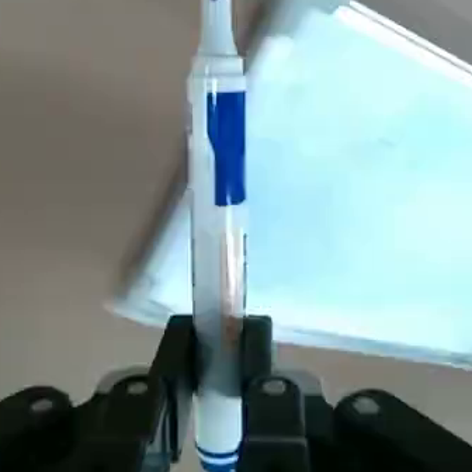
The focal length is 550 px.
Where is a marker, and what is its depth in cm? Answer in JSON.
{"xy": [215, 86], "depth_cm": 12.7}
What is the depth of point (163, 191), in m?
0.409
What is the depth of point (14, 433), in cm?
9.5
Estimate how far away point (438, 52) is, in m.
0.409
